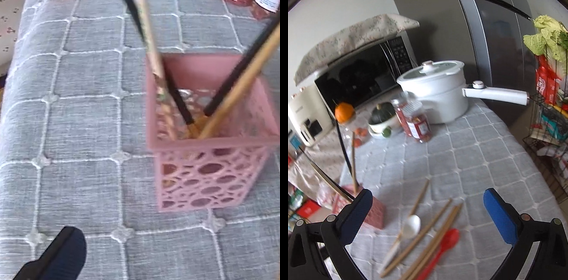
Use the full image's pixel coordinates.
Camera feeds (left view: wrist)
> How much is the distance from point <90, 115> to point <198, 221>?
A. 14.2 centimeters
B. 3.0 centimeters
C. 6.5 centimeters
A
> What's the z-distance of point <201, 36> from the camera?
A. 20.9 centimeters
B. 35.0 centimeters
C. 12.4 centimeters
B
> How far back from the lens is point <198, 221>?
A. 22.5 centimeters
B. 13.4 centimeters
A
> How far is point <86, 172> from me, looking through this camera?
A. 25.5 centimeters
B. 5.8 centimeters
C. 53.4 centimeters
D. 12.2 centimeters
A
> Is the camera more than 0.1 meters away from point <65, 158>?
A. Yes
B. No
A
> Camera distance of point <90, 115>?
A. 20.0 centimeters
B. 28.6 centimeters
B
